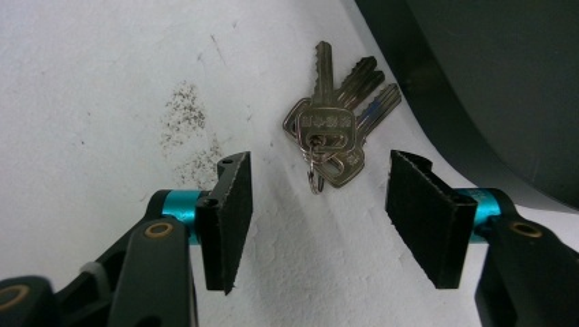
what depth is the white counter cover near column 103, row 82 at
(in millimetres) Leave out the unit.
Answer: 125
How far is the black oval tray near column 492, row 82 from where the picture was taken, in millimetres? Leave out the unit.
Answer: 136
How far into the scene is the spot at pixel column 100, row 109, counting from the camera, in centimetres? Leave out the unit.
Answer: 12.4
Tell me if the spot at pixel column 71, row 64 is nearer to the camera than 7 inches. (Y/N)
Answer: Y
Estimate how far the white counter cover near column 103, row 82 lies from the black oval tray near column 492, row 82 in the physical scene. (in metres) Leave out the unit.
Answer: 0.173
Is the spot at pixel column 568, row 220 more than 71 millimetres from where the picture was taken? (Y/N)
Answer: Y
